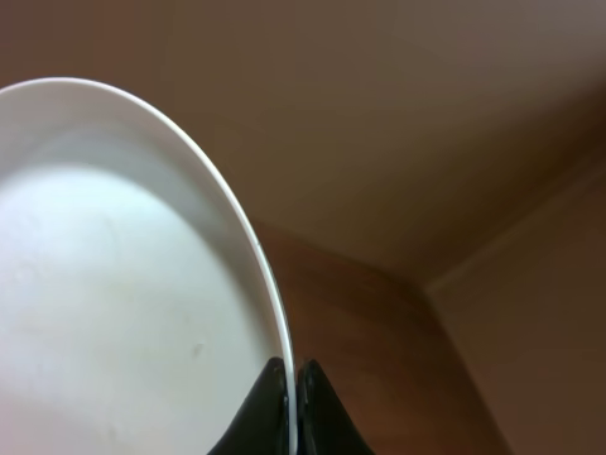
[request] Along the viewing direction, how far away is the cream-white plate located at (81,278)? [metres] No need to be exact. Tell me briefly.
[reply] Roughly 0.14m.
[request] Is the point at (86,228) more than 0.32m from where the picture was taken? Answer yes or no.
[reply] No.
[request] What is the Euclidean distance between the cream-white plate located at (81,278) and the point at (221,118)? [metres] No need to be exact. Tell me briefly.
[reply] About 0.41m.
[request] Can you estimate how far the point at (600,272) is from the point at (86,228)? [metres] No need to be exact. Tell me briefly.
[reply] Close to 0.85m.
